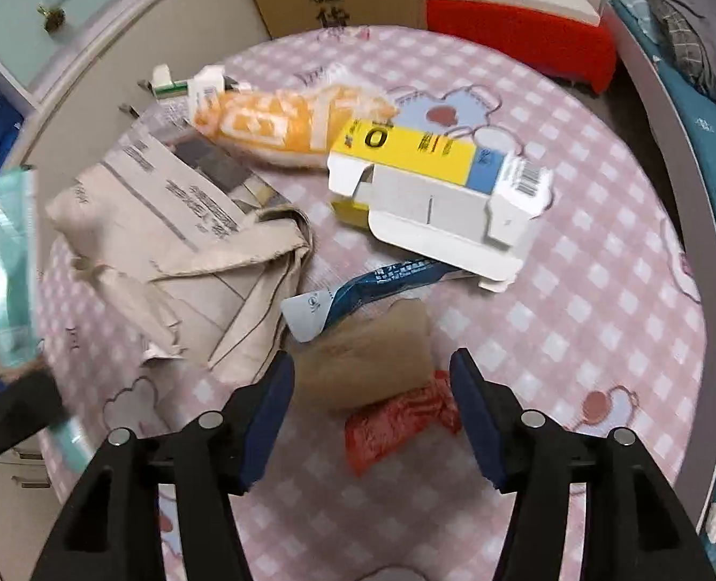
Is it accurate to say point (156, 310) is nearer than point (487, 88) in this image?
Yes

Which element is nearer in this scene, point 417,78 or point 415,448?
point 415,448

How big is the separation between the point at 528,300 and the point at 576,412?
0.06 meters

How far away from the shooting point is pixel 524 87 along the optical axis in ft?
0.61

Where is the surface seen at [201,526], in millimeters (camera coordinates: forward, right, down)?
(45, -30, 45)

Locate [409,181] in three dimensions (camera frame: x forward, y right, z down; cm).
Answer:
(12.7, 2.0, -4.4)

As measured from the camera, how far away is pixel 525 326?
14.5 centimetres

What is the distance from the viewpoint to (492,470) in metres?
0.07

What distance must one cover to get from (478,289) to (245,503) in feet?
0.55

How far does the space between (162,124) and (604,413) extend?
16.21 inches

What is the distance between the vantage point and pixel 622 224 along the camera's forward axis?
0.15 m

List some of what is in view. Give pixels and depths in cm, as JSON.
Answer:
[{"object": "pink checked worktop", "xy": [611, 285], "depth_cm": 13.9}, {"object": "crumpled brown bag", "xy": [371, 365], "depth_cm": 12.9}, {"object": "torn brown paper sheet", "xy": [178, 242], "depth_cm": 14.1}, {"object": "blue strip", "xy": [371, 288], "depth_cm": 15.2}, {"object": "red wrapper", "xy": [397, 421], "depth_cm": 12.3}, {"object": "yellow box", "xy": [424, 168], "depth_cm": 12.3}]

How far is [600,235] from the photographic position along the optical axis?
0.15 metres

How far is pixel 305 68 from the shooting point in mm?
233

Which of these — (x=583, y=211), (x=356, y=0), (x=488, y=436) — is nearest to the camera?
(x=488, y=436)

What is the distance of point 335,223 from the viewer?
0.593 ft

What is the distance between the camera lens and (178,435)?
7.1 cm
